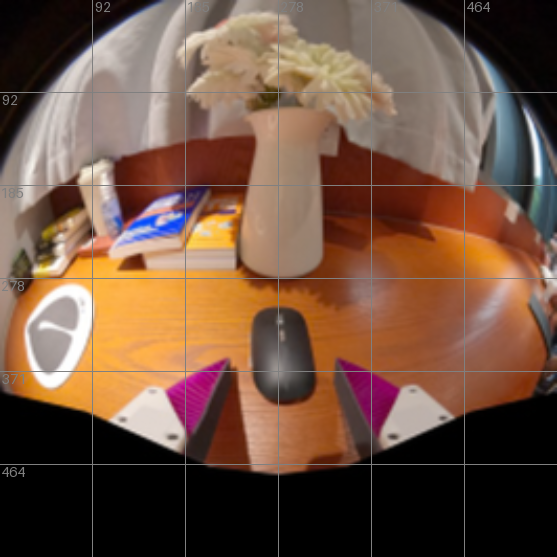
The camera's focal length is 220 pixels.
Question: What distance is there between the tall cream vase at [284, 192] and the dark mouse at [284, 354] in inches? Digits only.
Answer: 7.0

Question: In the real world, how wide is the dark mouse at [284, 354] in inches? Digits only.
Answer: 2.1

